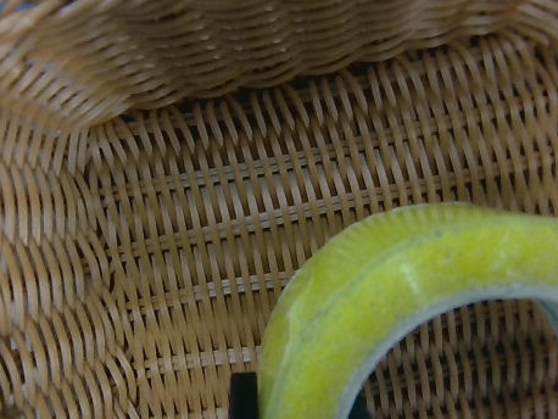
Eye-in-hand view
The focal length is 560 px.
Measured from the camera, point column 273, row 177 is 22 centimeters away.
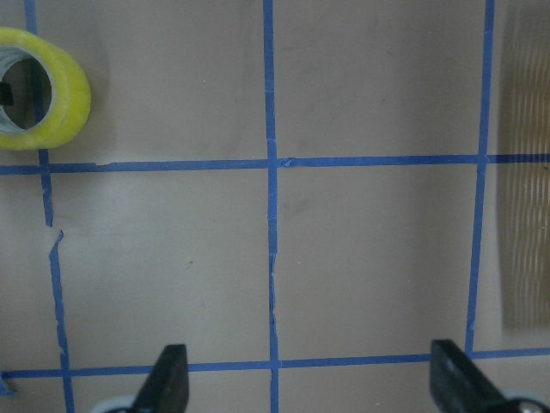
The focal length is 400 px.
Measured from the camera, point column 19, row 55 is 40 centimeters away.
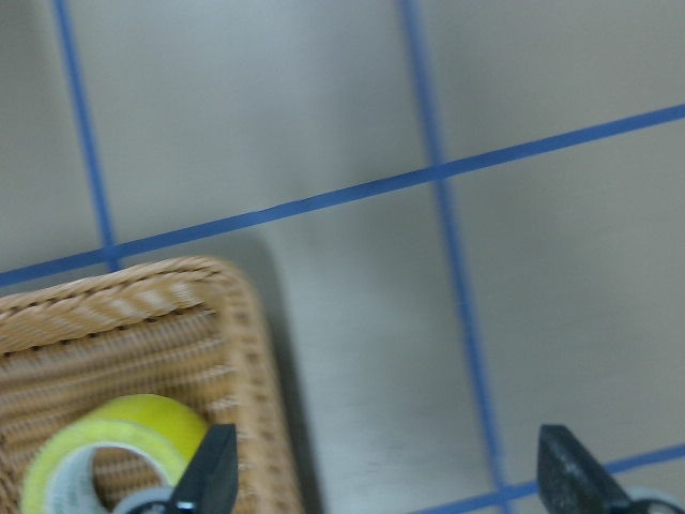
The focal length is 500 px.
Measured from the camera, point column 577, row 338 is 36 centimeters away.
